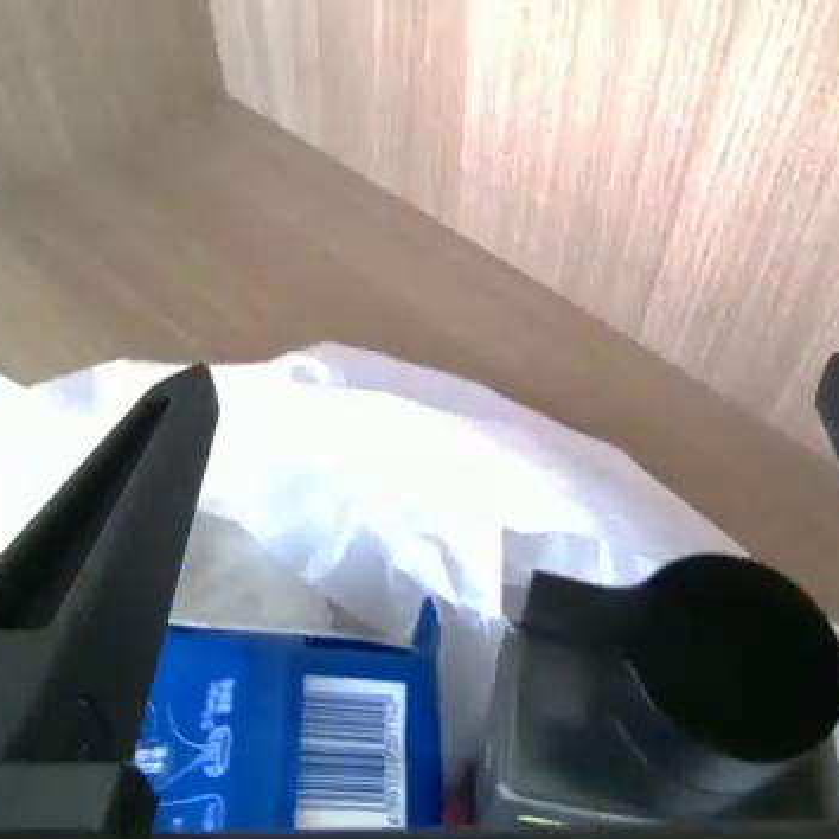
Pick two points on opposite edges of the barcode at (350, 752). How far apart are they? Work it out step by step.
Real span ≈ 2.5 cm
Endpoints: (299, 752), (404, 752)
Apparent span = 404 - 299 = 105 px
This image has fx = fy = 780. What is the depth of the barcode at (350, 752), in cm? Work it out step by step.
Distance from the camera = focal length · real span / apparent span = 780 · 2.5 / 105 = 18.6 cm
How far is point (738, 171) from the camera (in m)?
0.267
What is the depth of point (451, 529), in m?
0.206
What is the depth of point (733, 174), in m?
0.268
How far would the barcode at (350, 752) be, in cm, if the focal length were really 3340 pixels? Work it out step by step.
Distance from the camera = focal length · real span / apparent span = 3340 · 2.5 / 105 = 79.5 cm
